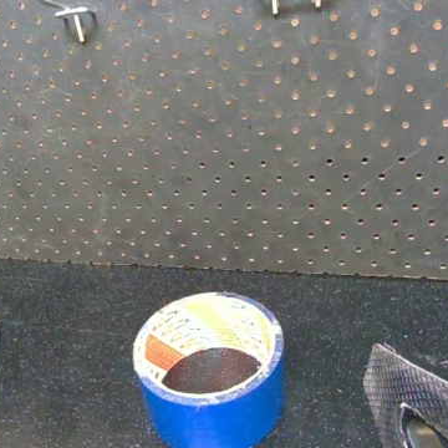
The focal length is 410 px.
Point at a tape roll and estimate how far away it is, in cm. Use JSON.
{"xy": [208, 352], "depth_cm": 29.5}
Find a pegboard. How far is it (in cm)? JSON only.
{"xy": [337, 138], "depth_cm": 30.6}
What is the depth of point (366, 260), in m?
0.344
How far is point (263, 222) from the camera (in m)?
0.359
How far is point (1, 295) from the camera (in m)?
0.386
